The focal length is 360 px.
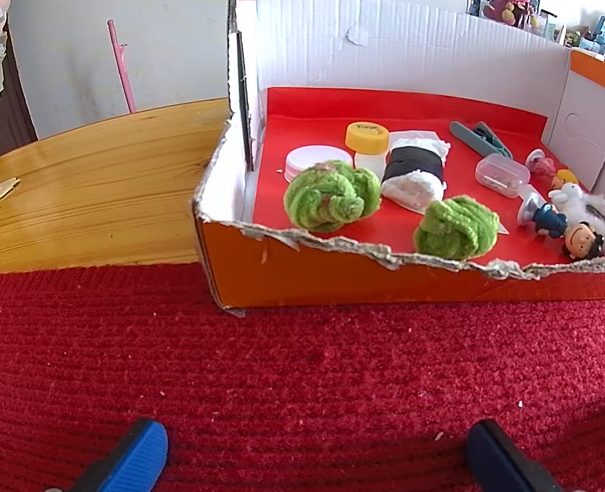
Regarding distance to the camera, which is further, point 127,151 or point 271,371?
point 127,151

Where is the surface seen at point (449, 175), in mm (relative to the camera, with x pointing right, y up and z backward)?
(94, 49, -220)

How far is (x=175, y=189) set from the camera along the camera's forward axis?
22.5 cm

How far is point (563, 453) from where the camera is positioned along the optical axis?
89mm

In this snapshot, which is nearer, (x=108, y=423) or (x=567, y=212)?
(x=108, y=423)

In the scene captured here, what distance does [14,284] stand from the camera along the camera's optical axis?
0.526 ft

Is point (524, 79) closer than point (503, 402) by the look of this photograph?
No

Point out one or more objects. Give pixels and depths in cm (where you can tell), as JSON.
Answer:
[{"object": "red knitted mat", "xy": [316, 382], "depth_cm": 11.7}, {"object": "wooden table", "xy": [81, 205], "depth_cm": 22.3}, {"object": "black-and-white roll", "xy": [415, 170], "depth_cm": 18.1}, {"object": "yellow-lidded jar", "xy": [366, 139], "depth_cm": 22.7}, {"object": "clear plastic case", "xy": [500, 176]}, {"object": "orange cardboard box", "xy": [375, 279], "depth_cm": 11.8}]

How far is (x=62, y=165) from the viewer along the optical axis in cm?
28.5

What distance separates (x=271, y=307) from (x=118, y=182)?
17.5cm

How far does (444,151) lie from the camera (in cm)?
20.5

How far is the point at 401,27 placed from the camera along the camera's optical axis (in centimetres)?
21.9

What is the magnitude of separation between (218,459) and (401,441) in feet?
0.195

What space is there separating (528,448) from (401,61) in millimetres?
250

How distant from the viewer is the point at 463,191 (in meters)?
0.207

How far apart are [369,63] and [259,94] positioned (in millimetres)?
84

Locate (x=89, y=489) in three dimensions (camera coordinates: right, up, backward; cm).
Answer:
(-5.1, -5.3, -5.9)

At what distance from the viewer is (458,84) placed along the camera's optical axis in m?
0.244
